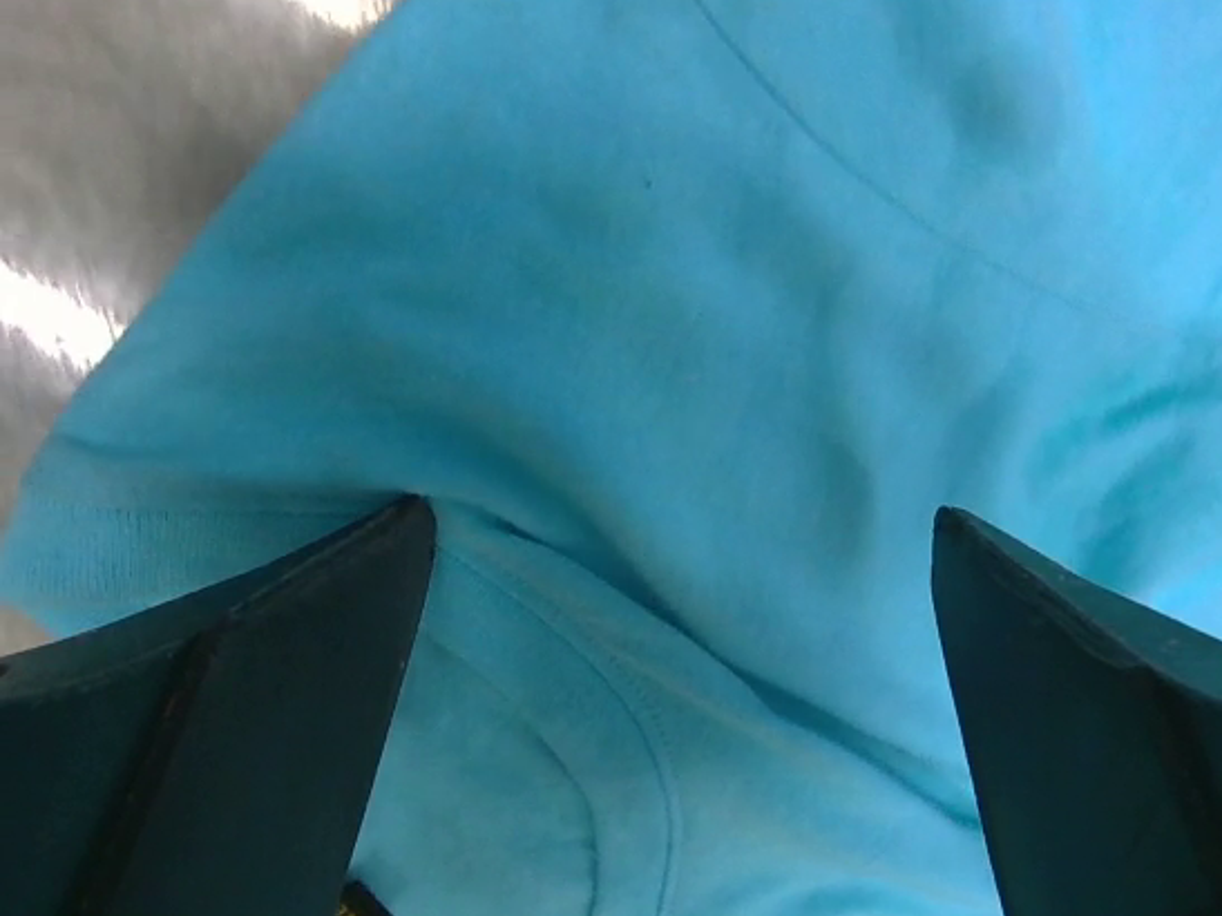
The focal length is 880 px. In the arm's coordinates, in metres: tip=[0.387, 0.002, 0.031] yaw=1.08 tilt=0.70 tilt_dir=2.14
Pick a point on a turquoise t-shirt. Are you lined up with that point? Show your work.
Turquoise t-shirt: pixel (747, 222)
Where the gripper would land if it went straight down: (643, 486)
Offset right in the image ≈ 0.020 m
Offset up in the image ≈ 0.049 m
Image right, in the arm's axes = (cos(yaw), sin(yaw)) = (cos(1.08), sin(1.08)) = (0.471, 0.882)
Image up, in the arm's axes = (-sin(yaw), cos(yaw)) = (-0.882, 0.471)
Move = offset right × image right + offset up × image up = 0.020 × (0.471, 0.882) + 0.049 × (-0.882, 0.471) = (-0.034, 0.041) m
Target = tip + move = (0.387, 0.002) + (-0.034, 0.041) = (0.353, 0.043) m
Length of the move = √((-0.034)² + 0.041²) = 0.053 m
Lined up (within 0.02 m)? 0.053 ≥ 0.02, so no
